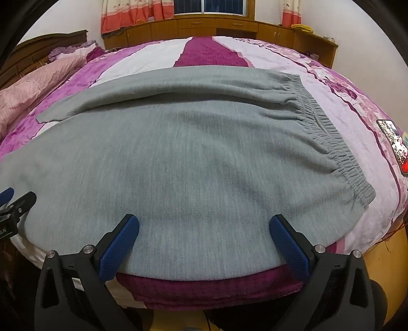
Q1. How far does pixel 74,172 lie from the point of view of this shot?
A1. 0.117 m.

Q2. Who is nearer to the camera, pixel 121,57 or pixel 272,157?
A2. Pixel 272,157.

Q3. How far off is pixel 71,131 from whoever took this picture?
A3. 0.155 m.

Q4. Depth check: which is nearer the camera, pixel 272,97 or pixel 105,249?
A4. Pixel 105,249.

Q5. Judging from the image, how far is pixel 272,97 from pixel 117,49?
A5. 2.228 m.

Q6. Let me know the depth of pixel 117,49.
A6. 1.340 m.

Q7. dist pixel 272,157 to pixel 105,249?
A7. 0.129 m.

